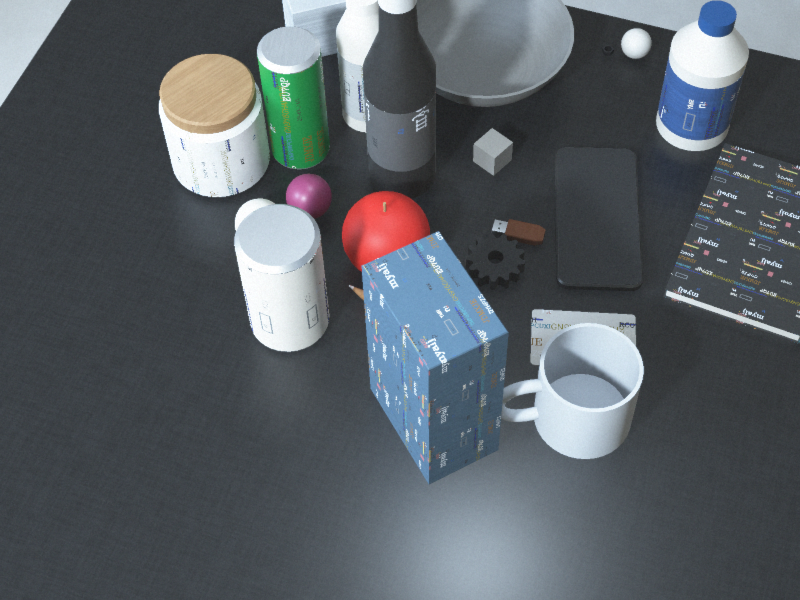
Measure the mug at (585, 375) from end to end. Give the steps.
Actual size ≈ 10.4 cm
Edge pixels: (547, 443), (613, 329)
Apparent size = sqrt((613 - 547)^2 + (443 - 329)^2) = 132 px
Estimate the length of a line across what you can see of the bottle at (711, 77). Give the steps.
Actual size ≈ 6.4 cm
Edge pixels: (667, 65), (740, 85)
Apparent size = sqrt((740 - 667)^2 + (85 - 65)^2) = 76 px
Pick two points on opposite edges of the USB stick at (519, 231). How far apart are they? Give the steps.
Actual size ≈ 4.4 cm
Edge pixels: (493, 226), (543, 236)
Apparent size = sqrt((543 - 493)^2 + (236 - 226)^2) = 51 px
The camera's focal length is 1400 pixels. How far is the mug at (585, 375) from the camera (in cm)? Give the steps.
Depth = focal length * actual size / apparent size = 1400 * 10.4 / 132 = 110.3 cm
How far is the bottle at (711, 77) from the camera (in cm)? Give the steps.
Depth = focal length * actual size / apparent size = 1400 * 6.4 / 76 = 117.9 cm
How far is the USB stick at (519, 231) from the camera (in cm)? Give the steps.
Depth = focal length * actual size / apparent size = 1400 * 4.4 / 51 = 120.8 cm
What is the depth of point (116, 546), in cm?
106.6
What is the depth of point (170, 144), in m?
1.21
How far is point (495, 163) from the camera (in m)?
1.24
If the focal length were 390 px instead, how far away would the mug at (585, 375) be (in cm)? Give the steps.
Depth = focal length * actual size / apparent size = 390 * 10.4 / 132 = 30.7 cm
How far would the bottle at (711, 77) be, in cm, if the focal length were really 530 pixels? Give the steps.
Depth = focal length * actual size / apparent size = 530 * 6.4 / 76 = 44.6 cm
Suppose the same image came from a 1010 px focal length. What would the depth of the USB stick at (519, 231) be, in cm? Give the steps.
Depth = focal length * actual size / apparent size = 1010 * 4.4 / 51 = 87.1 cm
